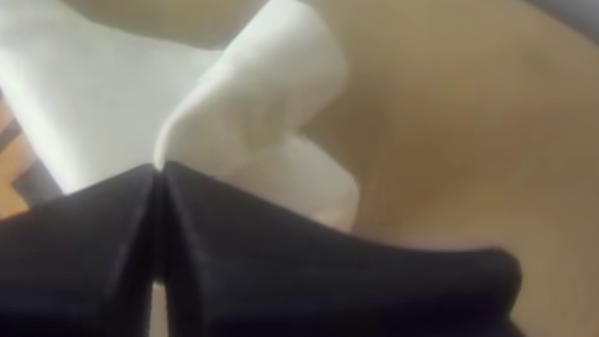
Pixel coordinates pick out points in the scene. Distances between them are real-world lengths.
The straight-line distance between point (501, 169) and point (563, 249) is 0.06 meters.
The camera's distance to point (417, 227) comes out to 0.26 meters.
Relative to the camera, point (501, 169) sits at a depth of 0.28 meters.
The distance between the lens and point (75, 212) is 0.07 meters.
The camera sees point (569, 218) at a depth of 0.28 meters.
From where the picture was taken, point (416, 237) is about 0.26 meters away.
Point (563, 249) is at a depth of 0.27 meters.
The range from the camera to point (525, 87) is 0.29 meters.
